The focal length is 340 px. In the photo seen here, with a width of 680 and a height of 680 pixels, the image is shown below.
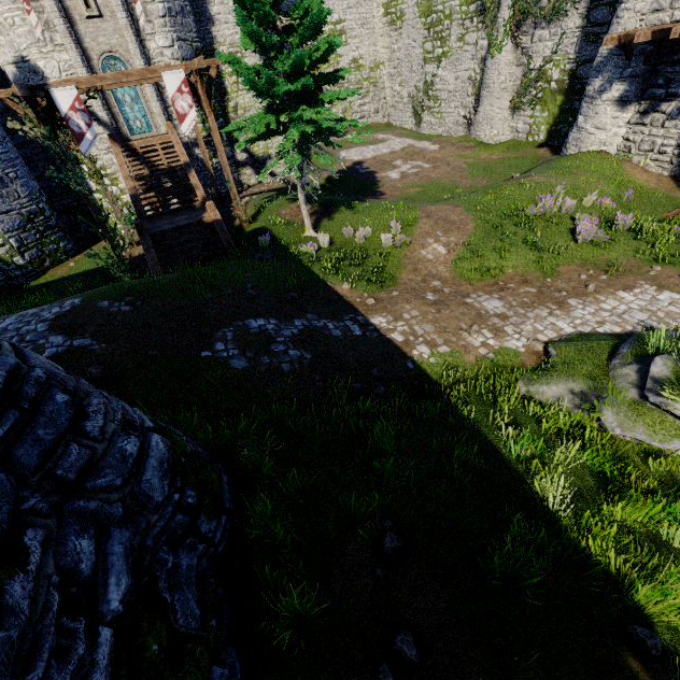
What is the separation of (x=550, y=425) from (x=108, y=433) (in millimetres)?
8183

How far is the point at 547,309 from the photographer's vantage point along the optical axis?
11044mm

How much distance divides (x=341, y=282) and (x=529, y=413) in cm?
738

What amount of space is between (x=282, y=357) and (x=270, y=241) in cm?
821

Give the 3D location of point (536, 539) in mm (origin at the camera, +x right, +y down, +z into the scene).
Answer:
(2848, 2887, 5008)

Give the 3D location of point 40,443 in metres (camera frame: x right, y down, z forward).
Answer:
(-2.57, 0.89, 2.95)

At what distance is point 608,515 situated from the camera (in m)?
5.33

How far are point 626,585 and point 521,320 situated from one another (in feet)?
24.8

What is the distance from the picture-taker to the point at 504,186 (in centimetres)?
1718

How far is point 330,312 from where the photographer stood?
11019 mm

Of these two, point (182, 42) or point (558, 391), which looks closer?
point (558, 391)

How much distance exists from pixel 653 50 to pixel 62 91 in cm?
2486

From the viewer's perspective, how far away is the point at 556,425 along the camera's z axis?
7199 mm

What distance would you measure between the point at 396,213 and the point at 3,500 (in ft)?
54.9

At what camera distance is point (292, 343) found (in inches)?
361

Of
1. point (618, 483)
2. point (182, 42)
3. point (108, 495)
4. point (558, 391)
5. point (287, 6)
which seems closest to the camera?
point (108, 495)

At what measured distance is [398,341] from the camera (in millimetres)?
10028

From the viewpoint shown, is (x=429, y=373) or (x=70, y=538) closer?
(x=70, y=538)

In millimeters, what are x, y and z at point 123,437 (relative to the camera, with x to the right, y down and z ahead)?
(-2433, 1090, 3865)

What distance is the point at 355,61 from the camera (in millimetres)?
34639

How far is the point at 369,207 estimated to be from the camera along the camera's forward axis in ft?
59.5

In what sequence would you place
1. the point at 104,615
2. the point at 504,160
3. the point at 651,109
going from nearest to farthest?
the point at 104,615 < the point at 651,109 < the point at 504,160

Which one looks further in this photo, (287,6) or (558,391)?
(287,6)
